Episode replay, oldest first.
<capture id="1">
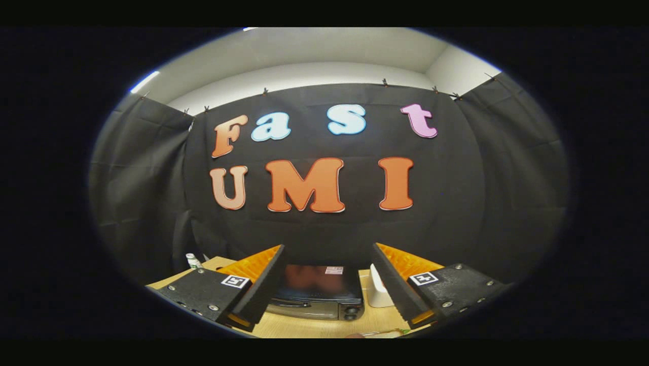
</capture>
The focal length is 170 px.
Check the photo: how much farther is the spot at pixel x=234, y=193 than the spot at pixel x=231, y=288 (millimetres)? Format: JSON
{"value_mm": 729}
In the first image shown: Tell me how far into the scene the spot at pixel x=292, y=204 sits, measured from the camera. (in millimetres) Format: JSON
{"value_mm": 747}
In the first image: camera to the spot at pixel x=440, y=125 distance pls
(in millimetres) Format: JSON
{"value_mm": 658}
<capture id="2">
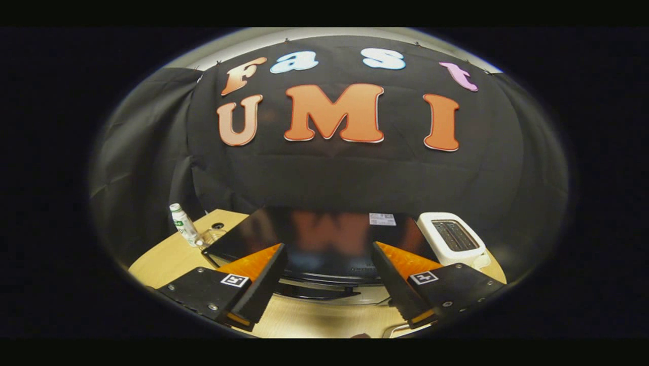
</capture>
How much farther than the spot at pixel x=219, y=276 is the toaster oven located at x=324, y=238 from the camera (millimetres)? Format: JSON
{"value_mm": 185}
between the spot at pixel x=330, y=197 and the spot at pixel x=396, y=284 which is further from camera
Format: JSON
{"value": "spot at pixel x=330, y=197"}
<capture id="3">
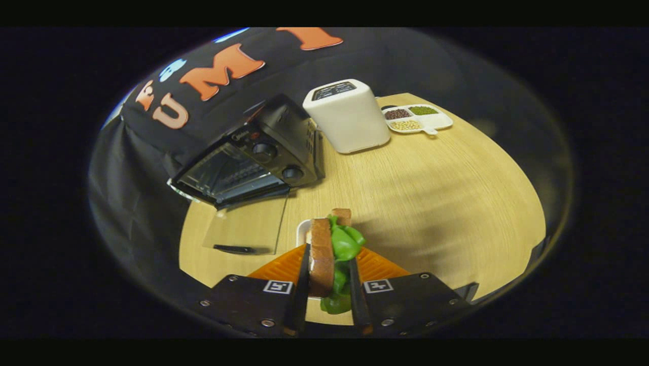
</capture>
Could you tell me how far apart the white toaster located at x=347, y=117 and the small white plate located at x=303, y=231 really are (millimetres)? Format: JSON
{"value_mm": 218}
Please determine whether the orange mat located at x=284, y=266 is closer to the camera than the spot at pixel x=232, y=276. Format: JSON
{"value": false}
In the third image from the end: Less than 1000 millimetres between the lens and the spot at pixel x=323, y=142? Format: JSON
{"value": true}
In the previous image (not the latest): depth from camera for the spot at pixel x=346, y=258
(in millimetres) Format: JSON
{"value_mm": 203}
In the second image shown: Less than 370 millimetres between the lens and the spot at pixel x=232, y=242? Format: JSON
{"value": true}
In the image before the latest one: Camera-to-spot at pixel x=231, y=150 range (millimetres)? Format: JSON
{"value_mm": 672}
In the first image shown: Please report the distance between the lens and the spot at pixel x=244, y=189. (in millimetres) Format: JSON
{"value_mm": 776}
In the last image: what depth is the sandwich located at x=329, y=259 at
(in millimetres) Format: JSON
{"value_mm": 107}
